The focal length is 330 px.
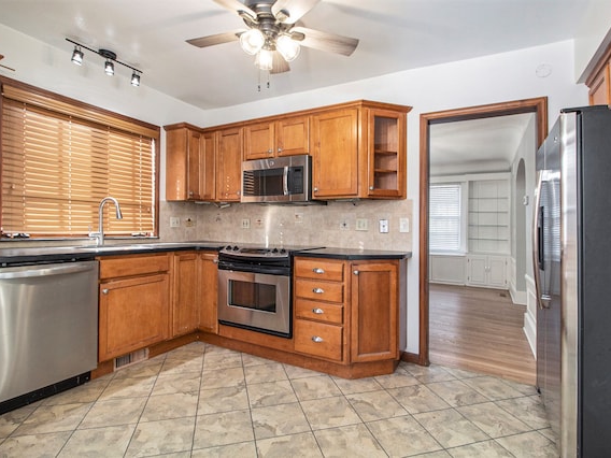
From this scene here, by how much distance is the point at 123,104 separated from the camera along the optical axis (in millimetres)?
3222

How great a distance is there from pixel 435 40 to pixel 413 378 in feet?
8.41

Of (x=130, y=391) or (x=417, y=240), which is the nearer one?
(x=130, y=391)

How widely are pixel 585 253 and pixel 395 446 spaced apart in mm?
1297

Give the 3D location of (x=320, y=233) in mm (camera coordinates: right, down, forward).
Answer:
(150, 49, 3373)

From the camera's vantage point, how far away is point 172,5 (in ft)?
7.00

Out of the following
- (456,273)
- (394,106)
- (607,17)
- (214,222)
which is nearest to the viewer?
(607,17)

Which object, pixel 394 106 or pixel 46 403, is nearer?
pixel 46 403

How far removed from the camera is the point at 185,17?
2.25 metres

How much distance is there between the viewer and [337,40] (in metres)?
1.97

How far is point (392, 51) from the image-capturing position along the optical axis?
2633 millimetres

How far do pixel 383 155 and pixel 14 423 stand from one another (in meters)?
3.14

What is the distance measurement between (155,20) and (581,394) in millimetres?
3197

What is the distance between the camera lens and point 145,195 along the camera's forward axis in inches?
138

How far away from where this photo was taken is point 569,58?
2410mm

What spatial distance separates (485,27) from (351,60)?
1.00 meters

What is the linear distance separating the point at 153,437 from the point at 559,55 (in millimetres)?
3674

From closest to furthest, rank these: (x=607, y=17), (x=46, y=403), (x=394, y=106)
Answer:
(x=607, y=17) < (x=46, y=403) < (x=394, y=106)

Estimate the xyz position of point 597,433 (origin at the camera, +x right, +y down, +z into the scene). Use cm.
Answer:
(124, 87, 139)

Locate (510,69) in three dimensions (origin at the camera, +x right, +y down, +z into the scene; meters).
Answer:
(1.61, -1.25, 2.58)

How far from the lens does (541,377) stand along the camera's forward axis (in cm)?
206

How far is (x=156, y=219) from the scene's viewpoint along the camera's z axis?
11.7 feet

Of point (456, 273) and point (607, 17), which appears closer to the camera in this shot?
point (607, 17)
